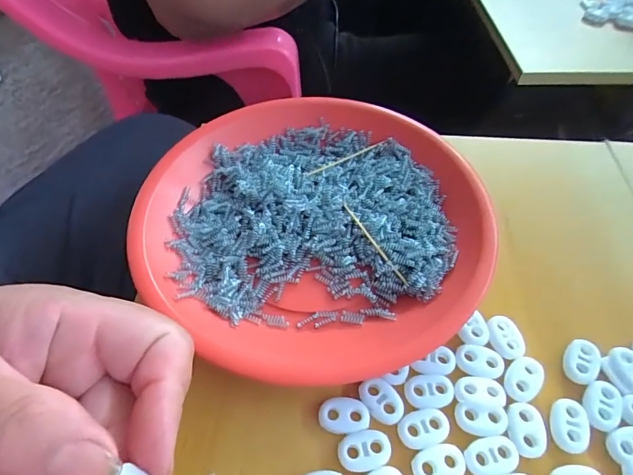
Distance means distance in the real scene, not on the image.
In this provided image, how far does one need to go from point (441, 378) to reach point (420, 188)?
11.2 cm

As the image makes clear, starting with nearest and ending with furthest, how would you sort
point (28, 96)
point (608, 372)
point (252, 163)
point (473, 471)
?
point (473, 471)
point (608, 372)
point (252, 163)
point (28, 96)

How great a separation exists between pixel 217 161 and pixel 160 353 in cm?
16.1

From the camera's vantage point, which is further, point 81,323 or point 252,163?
point 252,163

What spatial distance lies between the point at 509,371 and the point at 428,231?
8.2cm

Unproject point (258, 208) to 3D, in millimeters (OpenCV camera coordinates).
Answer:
(-35, -17, 252)

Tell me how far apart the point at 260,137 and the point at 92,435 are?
0.209 meters

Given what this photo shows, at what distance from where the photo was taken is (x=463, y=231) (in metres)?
0.233

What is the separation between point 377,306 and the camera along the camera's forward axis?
0.221 meters

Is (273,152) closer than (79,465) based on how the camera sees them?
No

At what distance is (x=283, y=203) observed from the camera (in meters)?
0.251

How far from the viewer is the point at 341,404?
189mm

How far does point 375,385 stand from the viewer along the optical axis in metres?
0.195

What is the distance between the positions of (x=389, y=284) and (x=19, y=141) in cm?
125.0

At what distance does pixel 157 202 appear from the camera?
0.240 m

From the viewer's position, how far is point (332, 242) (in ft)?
0.784

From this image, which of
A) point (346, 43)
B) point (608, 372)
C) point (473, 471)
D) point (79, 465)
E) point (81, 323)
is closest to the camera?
point (79, 465)

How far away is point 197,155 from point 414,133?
140 mm

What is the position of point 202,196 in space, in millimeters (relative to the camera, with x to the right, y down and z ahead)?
(-71, -25, 261)

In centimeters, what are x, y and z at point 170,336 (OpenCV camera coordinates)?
(-4.7, 3.2, 13.6)

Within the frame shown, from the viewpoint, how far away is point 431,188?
0.835ft

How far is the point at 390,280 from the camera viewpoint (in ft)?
0.737

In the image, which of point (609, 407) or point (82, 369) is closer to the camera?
point (82, 369)
